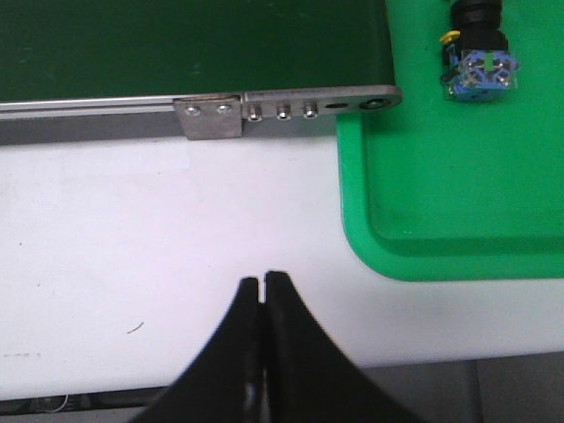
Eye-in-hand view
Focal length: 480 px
Q1. What forward distance along the approach axis separates the fingertips from the green tray at (461, 191) in millimeters? Reply in plain English.
A1. Close to 182 millimetres.

Q2. Quick one: is the green tray at (461, 191) leftward of the tool tip? True or false?
A2. false

